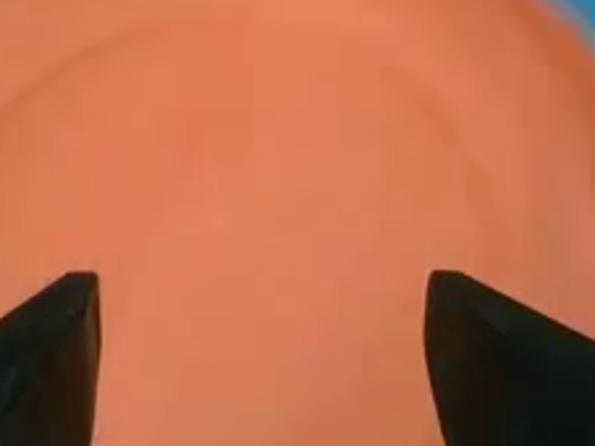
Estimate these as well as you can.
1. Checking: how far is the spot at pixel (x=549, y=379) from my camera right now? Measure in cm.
Approx. 8.2 cm
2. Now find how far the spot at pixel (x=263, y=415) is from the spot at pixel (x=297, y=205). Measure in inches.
Approx. 2.6 in
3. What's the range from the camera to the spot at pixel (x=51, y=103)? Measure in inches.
Approx. 11.2 in
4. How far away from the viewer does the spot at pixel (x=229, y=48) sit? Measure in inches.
Approx. 12.0 in
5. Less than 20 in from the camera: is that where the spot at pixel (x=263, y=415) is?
Yes
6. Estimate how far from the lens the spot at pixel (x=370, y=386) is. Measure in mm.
Approx. 258 mm
